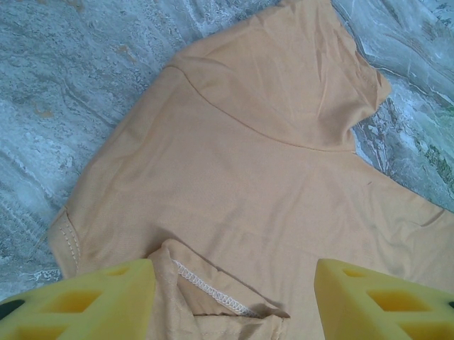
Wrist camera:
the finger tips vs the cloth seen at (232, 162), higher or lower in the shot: lower
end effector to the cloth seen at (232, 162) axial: 12 cm
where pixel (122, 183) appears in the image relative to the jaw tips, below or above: above
